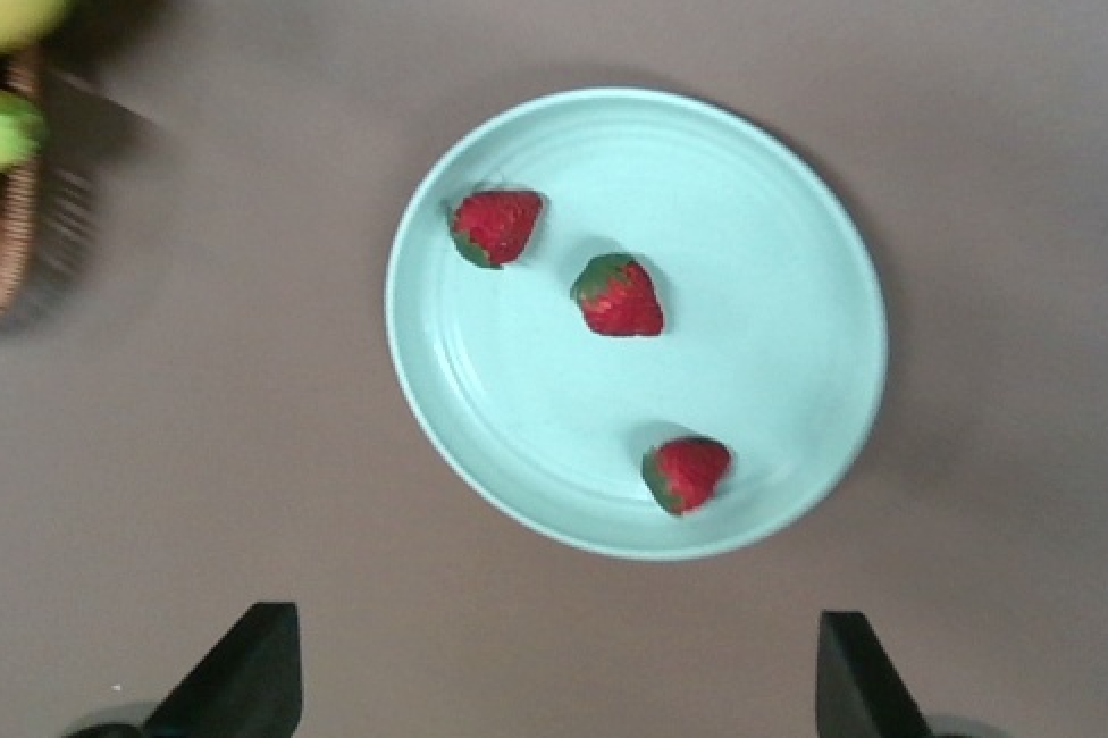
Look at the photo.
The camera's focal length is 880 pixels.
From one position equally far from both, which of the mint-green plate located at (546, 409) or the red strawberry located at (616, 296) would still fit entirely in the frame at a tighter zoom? The red strawberry.
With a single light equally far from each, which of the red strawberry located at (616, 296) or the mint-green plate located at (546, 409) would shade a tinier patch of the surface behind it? The red strawberry.
